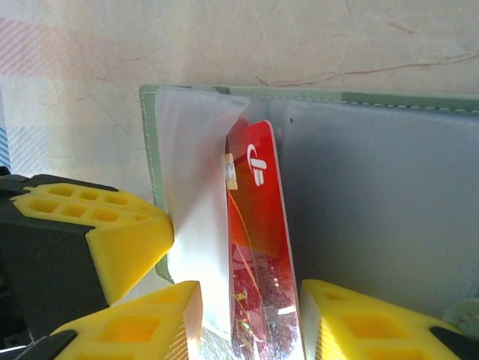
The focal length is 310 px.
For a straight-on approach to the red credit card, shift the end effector 0.005 m to the right and 0.009 m down.
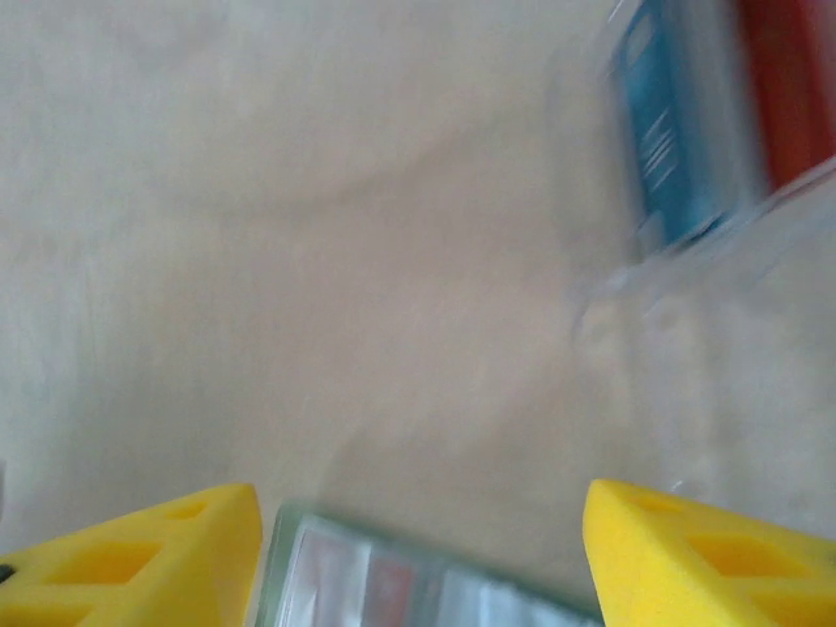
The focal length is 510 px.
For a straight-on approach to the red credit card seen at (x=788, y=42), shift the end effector 0.109 m to the right and 0.078 m up.
